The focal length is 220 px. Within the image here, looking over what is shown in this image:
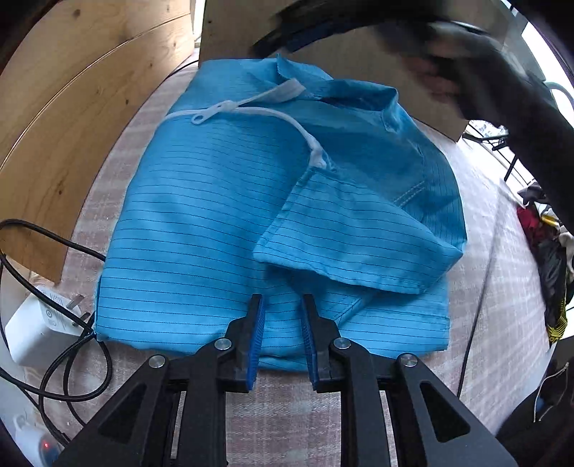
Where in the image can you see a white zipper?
(251, 108)

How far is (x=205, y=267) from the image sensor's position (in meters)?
0.10

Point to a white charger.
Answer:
(40, 323)

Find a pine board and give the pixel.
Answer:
[72,108]

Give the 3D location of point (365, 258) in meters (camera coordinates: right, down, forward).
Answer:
(0.044, 0.009, 0.113)

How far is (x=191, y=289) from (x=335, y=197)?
0.291ft

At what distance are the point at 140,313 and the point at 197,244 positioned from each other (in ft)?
0.15

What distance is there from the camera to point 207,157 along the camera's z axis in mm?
115

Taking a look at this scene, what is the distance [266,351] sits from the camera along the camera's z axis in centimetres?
10.2

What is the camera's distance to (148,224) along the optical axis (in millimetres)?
95

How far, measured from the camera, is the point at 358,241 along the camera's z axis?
0.373ft

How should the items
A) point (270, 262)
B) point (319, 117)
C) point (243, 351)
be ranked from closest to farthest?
point (243, 351) < point (270, 262) < point (319, 117)

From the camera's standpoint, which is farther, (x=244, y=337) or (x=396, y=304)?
(x=396, y=304)

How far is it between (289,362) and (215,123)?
153 millimetres

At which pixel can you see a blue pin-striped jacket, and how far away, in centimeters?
(222, 216), 10.9 centimeters

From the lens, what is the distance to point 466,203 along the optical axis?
0.23 m

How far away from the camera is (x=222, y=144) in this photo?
0.12m

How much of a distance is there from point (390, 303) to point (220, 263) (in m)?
0.10

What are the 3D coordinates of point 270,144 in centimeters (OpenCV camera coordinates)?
(-0.9, -6.3, 13.3)

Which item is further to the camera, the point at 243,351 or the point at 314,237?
the point at 314,237

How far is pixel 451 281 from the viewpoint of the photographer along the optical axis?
0.17 metres
